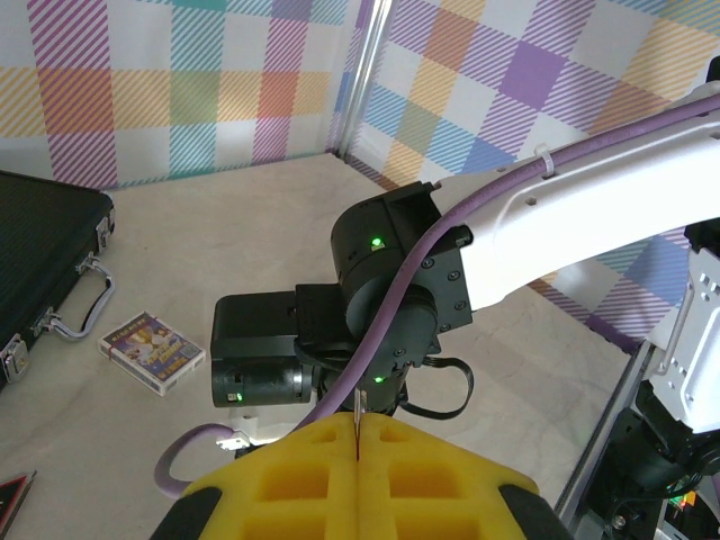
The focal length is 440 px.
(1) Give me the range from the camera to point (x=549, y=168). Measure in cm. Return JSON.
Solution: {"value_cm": 22.4}
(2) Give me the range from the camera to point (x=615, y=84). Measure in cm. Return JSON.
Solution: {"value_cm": 67.5}
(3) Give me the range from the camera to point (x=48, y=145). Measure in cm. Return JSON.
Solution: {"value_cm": 59.8}
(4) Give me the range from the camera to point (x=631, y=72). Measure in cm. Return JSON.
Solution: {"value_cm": 65.8}
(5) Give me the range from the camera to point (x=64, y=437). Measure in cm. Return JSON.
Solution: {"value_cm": 37.4}
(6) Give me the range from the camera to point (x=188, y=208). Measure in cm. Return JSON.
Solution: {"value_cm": 68.3}
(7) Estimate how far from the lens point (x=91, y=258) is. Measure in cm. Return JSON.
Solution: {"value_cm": 50.8}
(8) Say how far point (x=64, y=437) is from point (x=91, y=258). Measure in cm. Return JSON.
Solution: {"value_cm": 21.4}
